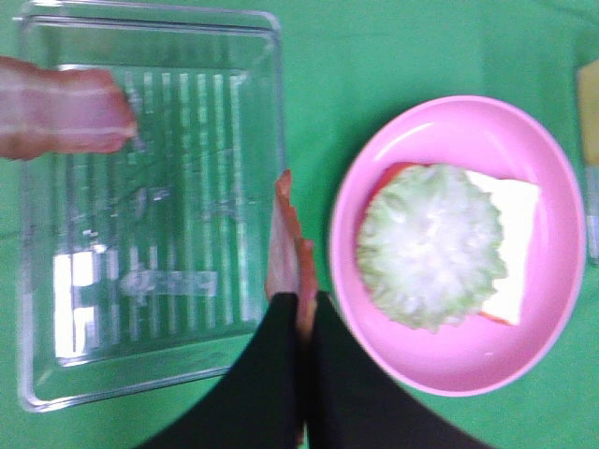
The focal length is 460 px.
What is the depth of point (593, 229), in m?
0.402
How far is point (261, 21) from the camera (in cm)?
26.6
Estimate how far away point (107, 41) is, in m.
0.254
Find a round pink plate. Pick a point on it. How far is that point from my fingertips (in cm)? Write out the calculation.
Where the fingertips would meet: pixel (297, 325), depth ≈ 12.1 cm
Round pink plate: pixel (483, 135), depth ≈ 35.3 cm
Forward = object depth - fingertip depth = 35.3 - 12.1 = 23.2 cm
Right of the fingertips ≈ 14.1 cm
Down from the fingertips ≈ -8.4 cm
Distance = sqrt(forward^2 + right^2 + down^2) = sqrt(23.2^2 + 14.1^2 + (-8.4)^2) = 28.4 cm
